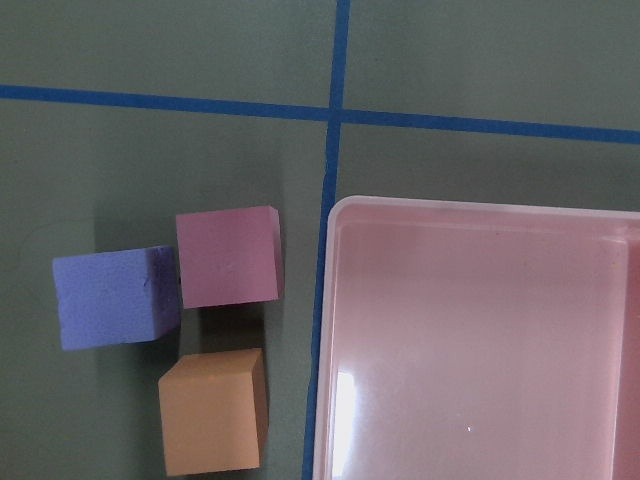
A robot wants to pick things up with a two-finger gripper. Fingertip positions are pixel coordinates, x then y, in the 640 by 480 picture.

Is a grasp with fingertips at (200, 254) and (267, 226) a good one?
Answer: No

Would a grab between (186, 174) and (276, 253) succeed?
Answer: No

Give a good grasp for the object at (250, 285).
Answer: [[176, 260], [294, 250]]

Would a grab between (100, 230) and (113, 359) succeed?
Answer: Yes

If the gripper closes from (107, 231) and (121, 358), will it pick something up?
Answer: Yes

